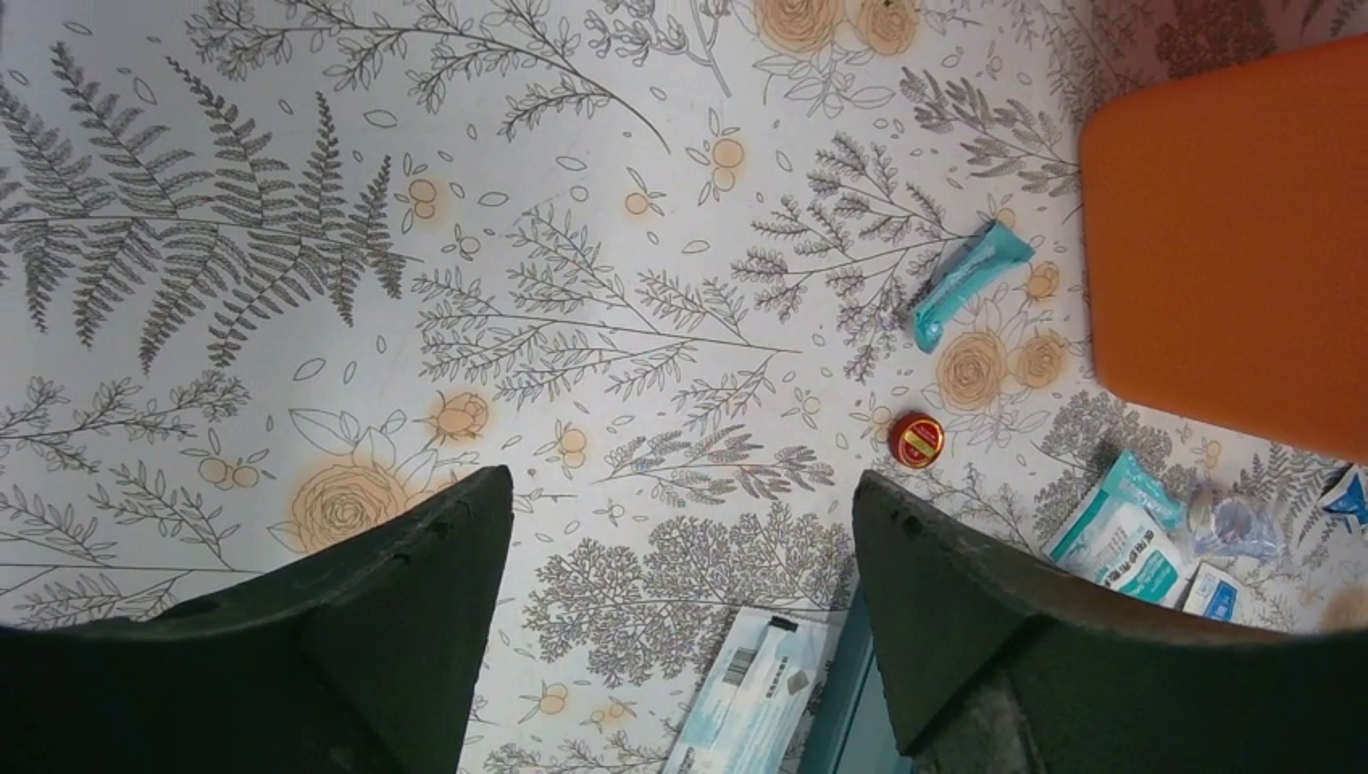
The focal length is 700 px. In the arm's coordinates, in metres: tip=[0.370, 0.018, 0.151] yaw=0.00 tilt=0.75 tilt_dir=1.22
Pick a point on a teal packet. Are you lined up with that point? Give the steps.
Teal packet: pixel (999, 250)
Going straight down, the gripper lands at: (579, 382)
Gap right in the image ≈ 0.192 m
Gap up in the image ≈ 0.053 m
Image right, in the arm's axes = (cos(yaw), sin(yaw)) = (cos(0.00), sin(0.00)) = (1.000, 0.000)
Image up, in the arm's axes = (-sin(yaw), cos(yaw)) = (0.000, 1.000)
Move = gap right · image right + gap up · image up = 0.192 · (1.000, 0.000) + 0.053 · (0.000, 1.000) = (0.192, 0.053) m
New position = tip + move = (0.370, 0.018) + (0.192, 0.053) = (0.562, 0.071) m
Length of the move = √(0.192² + 0.053²) = 0.199 m
Lined up (within 0.02 m)? 0.199 ≥ 0.02, so no
